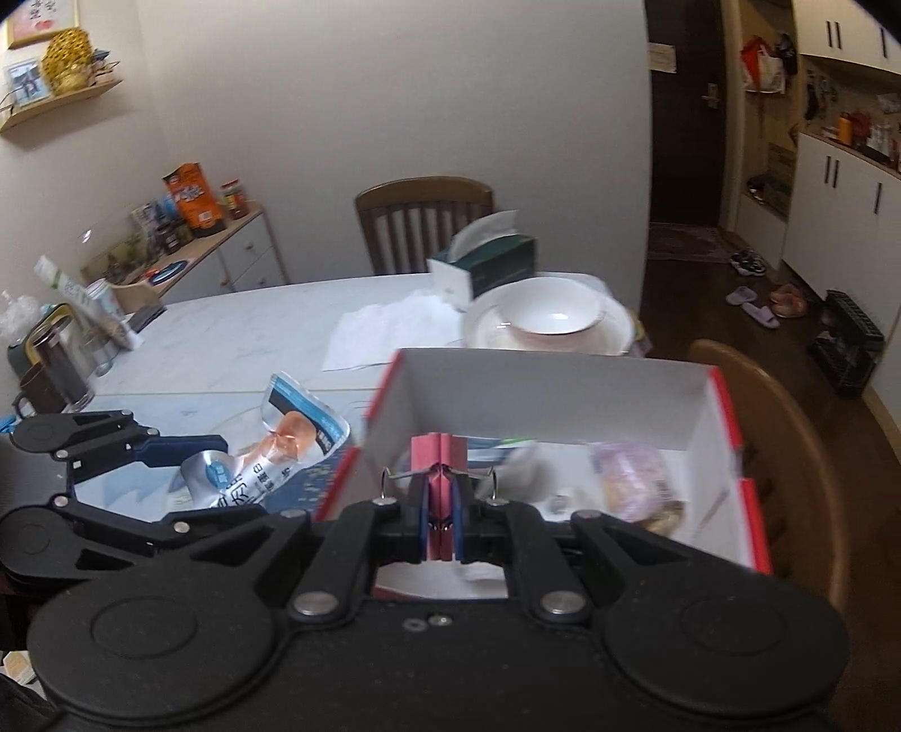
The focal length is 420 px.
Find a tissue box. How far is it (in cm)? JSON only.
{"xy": [502, 260], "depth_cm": 57.7}
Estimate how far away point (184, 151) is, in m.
1.153
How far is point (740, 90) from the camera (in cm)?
165.7
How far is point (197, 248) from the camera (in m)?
1.074
